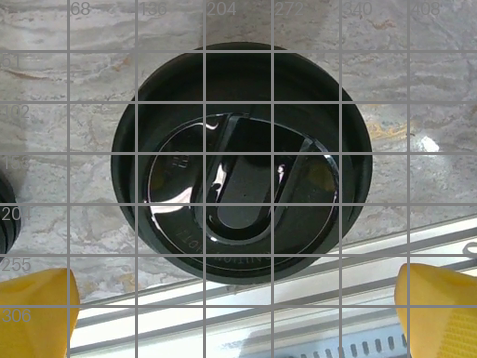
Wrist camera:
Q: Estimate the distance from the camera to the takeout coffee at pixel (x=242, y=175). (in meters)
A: The depth is 0.11 meters.
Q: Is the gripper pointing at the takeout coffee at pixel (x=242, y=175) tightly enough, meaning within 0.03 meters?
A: Yes.
